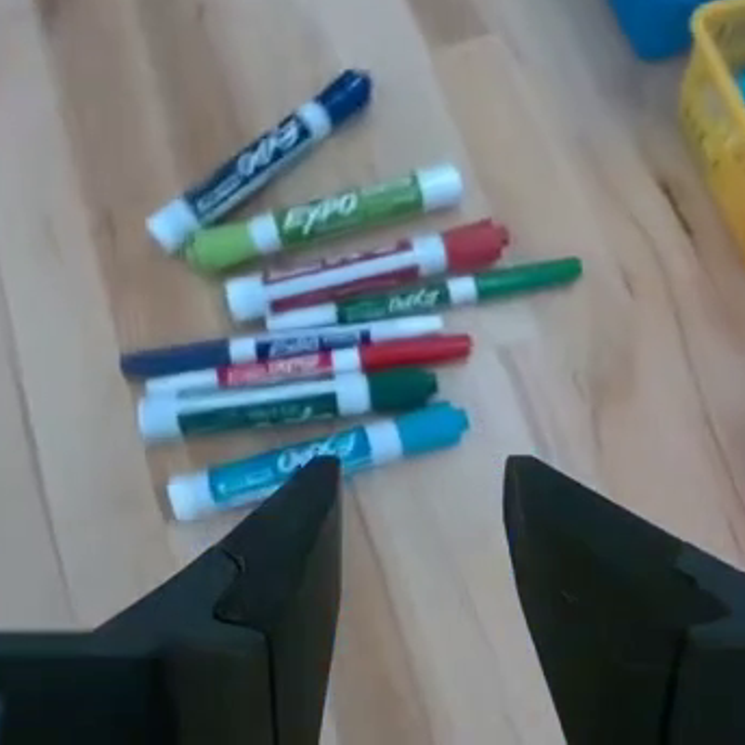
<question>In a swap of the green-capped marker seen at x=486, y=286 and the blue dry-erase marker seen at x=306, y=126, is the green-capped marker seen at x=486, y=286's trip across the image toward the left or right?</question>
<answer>Left.</answer>
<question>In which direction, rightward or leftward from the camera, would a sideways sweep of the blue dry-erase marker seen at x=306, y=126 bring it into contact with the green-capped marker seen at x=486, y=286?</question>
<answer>Rightward.</answer>
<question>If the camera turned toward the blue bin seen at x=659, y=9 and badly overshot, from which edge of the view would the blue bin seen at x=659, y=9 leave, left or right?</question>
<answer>Left.</answer>
